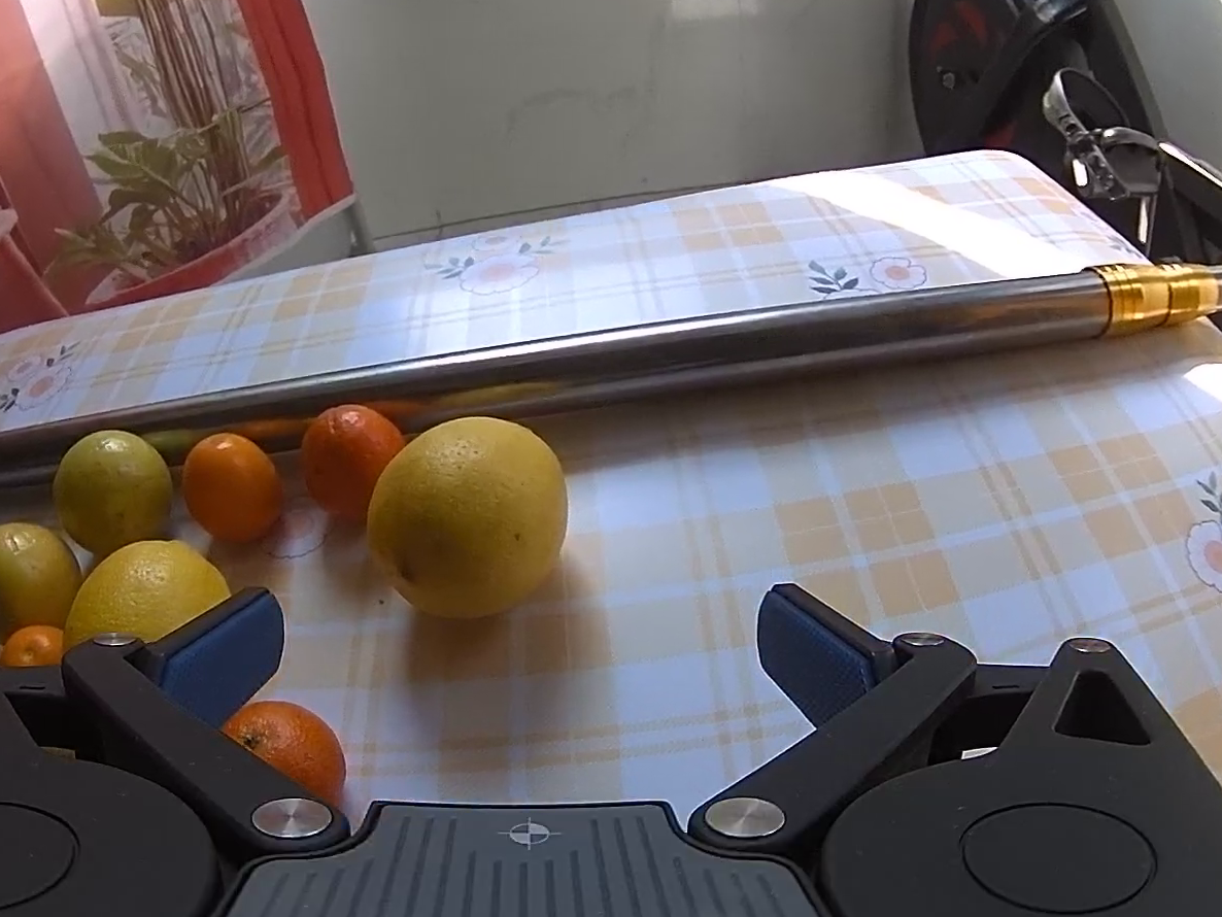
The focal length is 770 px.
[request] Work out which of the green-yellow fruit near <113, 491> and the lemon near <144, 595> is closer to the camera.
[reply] The lemon
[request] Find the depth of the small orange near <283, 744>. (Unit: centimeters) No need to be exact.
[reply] 18 cm
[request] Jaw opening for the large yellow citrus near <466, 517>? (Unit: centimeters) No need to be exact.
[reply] 6 cm
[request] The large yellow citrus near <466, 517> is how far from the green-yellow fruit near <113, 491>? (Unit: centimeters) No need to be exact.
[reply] 14 cm
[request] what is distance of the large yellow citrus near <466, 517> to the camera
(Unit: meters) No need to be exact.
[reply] 0.20 m
